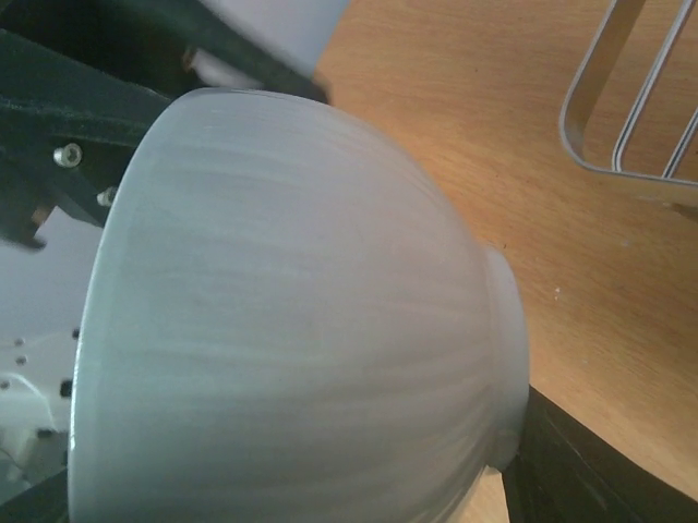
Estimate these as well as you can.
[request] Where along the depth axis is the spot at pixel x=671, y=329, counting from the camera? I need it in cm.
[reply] Along the camera's viewing axis, the spot at pixel x=671, y=329 is 18.0 cm out.
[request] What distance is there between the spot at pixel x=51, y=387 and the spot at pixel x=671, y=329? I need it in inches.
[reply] The spot at pixel x=51, y=387 and the spot at pixel x=671, y=329 sit about 14.4 in from each other.
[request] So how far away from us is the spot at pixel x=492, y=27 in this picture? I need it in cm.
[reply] In this image, the depth of the spot at pixel x=492, y=27 is roughly 32.1 cm.
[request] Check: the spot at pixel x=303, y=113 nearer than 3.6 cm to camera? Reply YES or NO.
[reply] NO
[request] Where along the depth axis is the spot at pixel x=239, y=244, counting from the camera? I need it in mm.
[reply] The depth of the spot at pixel x=239, y=244 is 62 mm.
